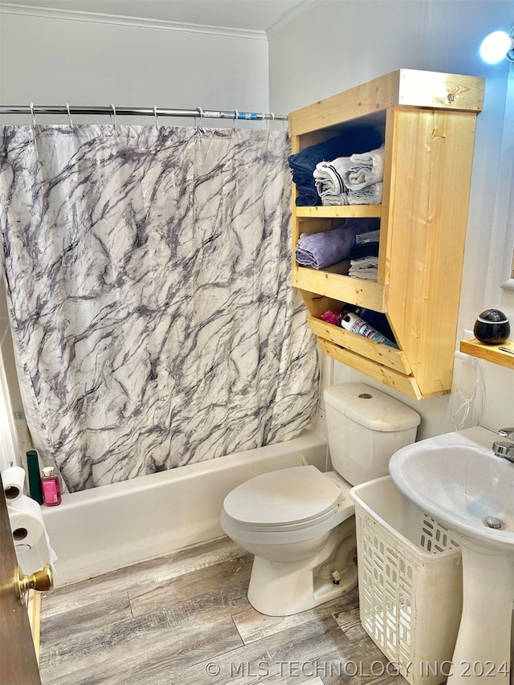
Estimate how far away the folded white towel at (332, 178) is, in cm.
169.3
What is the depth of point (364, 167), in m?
1.56
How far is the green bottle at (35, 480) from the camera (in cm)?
198.8
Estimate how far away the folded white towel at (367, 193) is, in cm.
158.7
